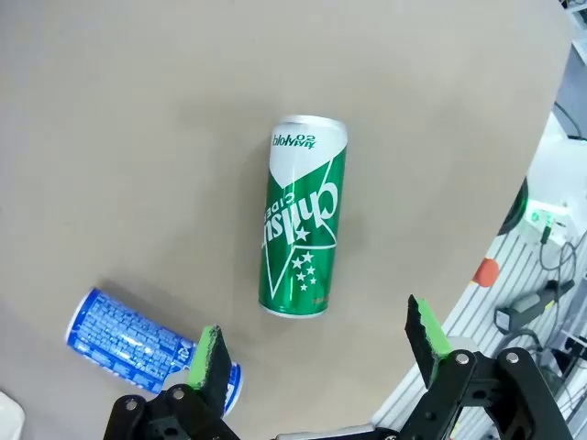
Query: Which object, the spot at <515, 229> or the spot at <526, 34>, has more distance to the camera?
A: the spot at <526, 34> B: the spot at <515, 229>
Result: B: the spot at <515, 229>
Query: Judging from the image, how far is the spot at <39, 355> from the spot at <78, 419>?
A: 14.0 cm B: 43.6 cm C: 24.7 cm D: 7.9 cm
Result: D: 7.9 cm
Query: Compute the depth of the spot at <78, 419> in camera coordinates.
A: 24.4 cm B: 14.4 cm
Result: A: 24.4 cm
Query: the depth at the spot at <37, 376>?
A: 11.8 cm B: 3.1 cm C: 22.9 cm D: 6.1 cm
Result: C: 22.9 cm
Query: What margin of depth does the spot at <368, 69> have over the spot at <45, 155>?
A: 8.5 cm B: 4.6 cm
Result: B: 4.6 cm
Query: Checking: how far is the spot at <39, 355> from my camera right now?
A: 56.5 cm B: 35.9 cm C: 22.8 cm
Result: C: 22.8 cm
